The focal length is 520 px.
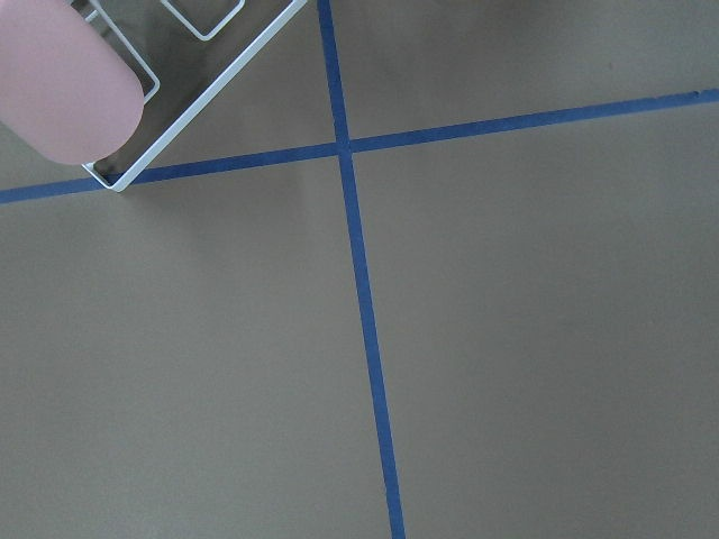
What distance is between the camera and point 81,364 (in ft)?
1.274

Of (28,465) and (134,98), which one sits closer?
(134,98)

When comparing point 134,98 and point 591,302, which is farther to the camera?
point 591,302

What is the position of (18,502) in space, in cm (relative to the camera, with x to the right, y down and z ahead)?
(-25.5, 17.2, 38.7)

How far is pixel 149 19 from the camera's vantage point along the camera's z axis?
0.391 m

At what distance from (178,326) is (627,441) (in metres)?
0.343

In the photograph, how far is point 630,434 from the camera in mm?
384

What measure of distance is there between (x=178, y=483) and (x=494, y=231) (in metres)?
0.300

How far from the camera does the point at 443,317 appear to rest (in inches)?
15.24

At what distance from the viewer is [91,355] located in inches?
15.29

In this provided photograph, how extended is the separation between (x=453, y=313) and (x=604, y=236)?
12.6 cm

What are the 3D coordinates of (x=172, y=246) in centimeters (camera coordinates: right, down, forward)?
(-14.0, -1.9, 39.0)

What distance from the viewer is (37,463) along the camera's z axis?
1.271ft

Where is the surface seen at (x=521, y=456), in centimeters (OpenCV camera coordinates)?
(11.9, 13.6, 38.5)

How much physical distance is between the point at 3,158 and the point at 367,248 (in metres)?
0.282

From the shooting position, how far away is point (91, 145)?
1.033 ft

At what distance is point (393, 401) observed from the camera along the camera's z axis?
1.268 feet

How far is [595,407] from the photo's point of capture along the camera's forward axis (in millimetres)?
385

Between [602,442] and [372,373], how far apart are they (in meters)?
0.177

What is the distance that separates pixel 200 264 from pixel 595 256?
29.3 cm
